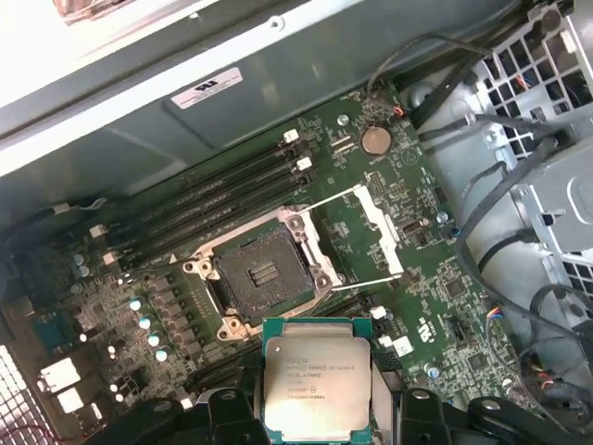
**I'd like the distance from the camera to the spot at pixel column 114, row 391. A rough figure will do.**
26 centimetres

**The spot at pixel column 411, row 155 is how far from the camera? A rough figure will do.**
27 centimetres

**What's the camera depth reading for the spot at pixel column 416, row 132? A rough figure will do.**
29 centimetres

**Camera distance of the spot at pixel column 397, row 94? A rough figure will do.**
27 centimetres

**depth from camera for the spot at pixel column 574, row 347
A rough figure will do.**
27 centimetres

